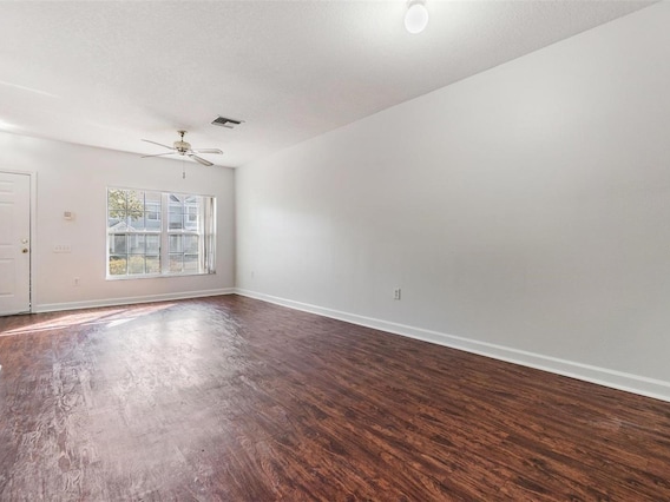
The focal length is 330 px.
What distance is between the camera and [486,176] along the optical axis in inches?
126

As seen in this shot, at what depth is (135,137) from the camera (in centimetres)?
497

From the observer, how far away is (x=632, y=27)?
240 centimetres

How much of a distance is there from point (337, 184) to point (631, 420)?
3.77 m

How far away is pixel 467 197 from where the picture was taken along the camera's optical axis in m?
3.34

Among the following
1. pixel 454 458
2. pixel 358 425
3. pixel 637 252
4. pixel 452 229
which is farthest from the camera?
pixel 452 229

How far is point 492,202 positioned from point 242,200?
16.7ft

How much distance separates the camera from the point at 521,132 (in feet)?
9.71

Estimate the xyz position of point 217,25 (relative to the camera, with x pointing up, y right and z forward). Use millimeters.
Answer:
(1684, -875, 2480)

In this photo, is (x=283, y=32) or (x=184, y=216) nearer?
(x=283, y=32)

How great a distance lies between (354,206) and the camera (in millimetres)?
4492

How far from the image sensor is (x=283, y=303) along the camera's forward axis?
18.8ft

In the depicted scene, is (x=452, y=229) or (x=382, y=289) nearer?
(x=452, y=229)

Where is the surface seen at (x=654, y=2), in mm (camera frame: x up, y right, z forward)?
(1719, 2208, 2303)

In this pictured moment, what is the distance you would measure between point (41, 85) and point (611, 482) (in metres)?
5.37

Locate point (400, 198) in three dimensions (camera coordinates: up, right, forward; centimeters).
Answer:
(62, 77, 394)

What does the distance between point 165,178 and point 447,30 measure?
5.50 m

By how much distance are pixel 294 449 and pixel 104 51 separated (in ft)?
11.1

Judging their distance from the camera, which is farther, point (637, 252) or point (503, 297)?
point (503, 297)

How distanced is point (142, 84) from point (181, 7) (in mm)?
1369

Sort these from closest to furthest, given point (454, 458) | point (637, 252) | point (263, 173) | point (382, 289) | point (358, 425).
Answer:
point (454, 458), point (358, 425), point (637, 252), point (382, 289), point (263, 173)

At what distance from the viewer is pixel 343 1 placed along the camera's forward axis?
7.35 ft

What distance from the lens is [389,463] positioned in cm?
163
